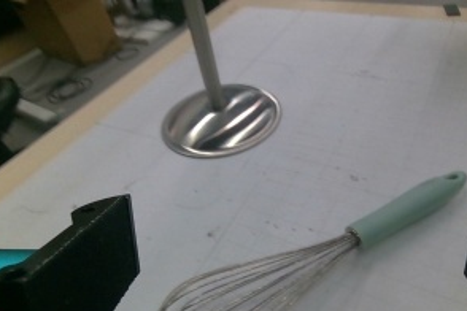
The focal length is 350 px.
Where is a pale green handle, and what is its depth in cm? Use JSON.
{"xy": [424, 199], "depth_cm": 28.0}
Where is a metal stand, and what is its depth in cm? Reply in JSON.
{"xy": [223, 119], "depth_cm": 41.0}
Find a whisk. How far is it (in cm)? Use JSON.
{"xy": [223, 307], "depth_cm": 25.9}
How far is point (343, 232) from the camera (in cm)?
29.2
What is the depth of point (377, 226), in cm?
26.5
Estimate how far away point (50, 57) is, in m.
2.145
